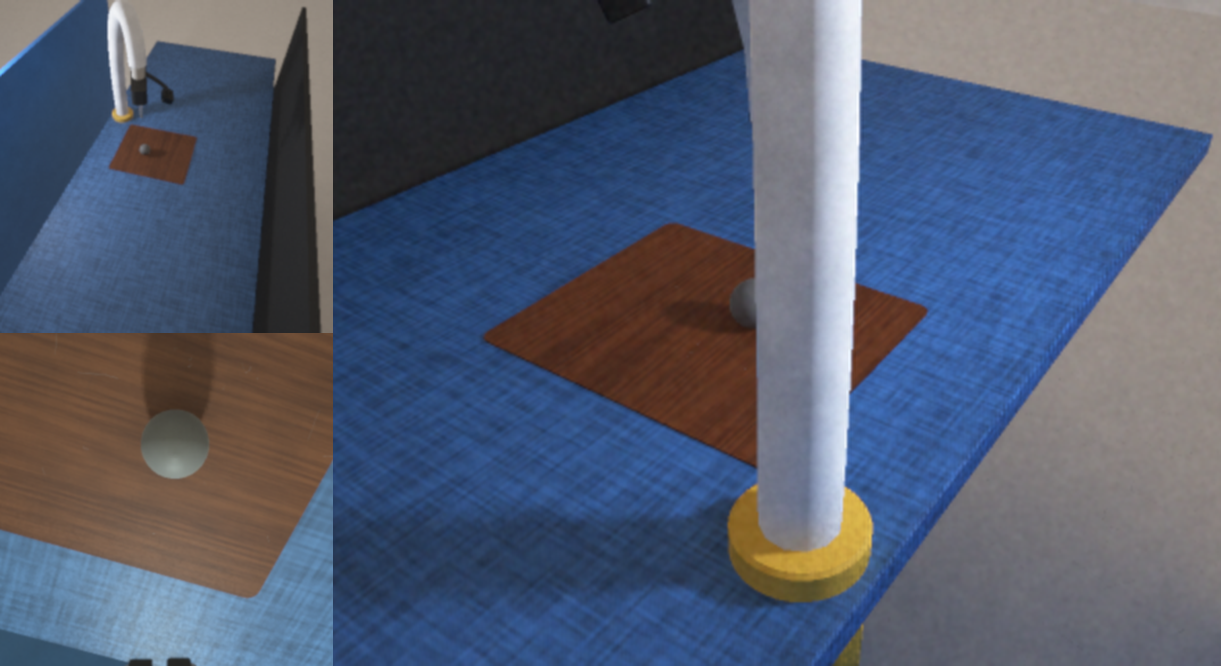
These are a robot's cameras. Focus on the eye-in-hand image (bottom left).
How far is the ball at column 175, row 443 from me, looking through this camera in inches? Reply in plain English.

Along the camera's viewing axis, the ball at column 175, row 443 is 8.9 in out.

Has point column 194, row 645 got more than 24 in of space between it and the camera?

No.

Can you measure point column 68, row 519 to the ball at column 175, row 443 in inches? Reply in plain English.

Straight-line distance, point column 68, row 519 to the ball at column 175, row 443: 4.5 in.

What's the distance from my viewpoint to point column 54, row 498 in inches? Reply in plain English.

Point column 54, row 498 is at a depth of 11.3 in.

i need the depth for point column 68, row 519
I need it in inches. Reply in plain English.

The estimated depth of point column 68, row 519 from the camera is 11.6 in.

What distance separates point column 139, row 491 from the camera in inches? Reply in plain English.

The depth at point column 139, row 491 is 11.2 in.

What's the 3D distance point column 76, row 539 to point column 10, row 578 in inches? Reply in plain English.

In the real scene, point column 76, row 539 and point column 10, row 578 are separated by 2.8 in, point to point.

